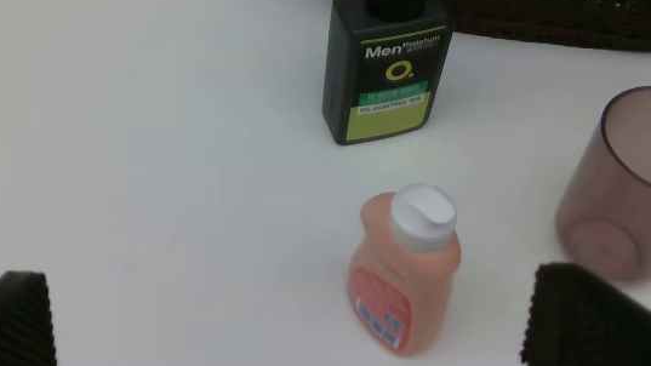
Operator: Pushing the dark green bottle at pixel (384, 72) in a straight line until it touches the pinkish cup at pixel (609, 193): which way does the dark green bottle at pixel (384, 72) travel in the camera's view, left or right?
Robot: right
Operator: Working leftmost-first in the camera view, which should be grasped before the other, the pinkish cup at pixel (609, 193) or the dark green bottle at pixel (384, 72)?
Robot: the dark green bottle
